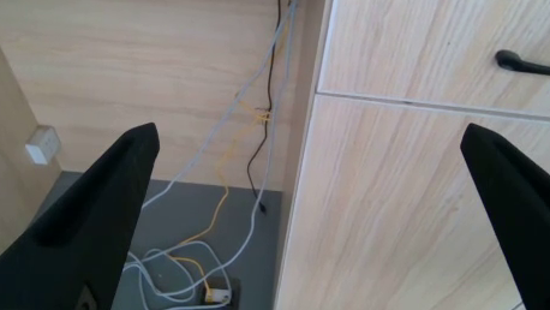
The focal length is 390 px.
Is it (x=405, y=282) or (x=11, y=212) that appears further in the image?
(x=11, y=212)

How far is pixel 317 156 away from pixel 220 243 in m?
0.750

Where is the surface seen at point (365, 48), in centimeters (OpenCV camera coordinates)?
(8.0, -9.3, 34.9)

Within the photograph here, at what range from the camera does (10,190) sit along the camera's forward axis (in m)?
1.059

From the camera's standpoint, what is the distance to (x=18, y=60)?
994 millimetres

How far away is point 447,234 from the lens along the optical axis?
1.804 feet

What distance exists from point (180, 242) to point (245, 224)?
0.188 meters

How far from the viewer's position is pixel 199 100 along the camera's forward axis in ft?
3.372

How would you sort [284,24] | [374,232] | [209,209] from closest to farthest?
[374,232] < [284,24] < [209,209]

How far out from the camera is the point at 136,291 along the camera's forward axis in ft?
3.467

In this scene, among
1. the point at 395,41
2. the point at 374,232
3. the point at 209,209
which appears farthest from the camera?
the point at 209,209

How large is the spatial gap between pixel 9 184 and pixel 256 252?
26.33 inches

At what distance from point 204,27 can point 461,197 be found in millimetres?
637

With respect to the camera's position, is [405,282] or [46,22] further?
[46,22]

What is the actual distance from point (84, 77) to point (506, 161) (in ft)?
3.514

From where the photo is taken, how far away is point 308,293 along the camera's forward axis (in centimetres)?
73.1

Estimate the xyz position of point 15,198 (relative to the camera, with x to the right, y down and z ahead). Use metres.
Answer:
(-0.690, 0.117, 1.083)

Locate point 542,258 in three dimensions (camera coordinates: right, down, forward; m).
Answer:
(0.060, 0.023, 0.088)

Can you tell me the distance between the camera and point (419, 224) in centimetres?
53.6

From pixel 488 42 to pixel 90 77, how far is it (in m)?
0.937

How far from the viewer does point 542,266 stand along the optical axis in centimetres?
8.8

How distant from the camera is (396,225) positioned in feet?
1.781

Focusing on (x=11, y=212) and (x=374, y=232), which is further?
(x=11, y=212)
